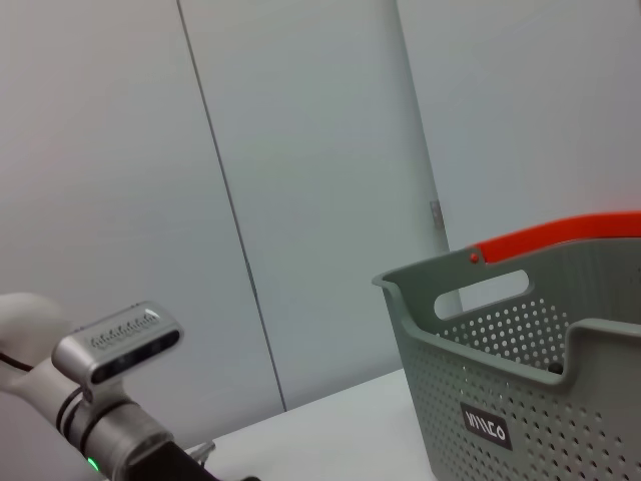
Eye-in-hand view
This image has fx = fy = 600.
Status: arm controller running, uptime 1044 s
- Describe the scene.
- A grey perforated basket with a red handle stands on a white surface at the right. On the left is part of a white robot arm with a silver camera mounted on it and a small green light. Plain pale panels fill the background.
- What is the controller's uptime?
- The controller's uptime is 1044 s.
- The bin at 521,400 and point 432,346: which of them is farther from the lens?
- point 432,346
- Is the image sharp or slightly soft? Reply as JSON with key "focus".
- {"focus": "slightly soft"}
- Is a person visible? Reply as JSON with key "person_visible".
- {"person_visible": false}
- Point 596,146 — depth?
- 62.8 centimetres
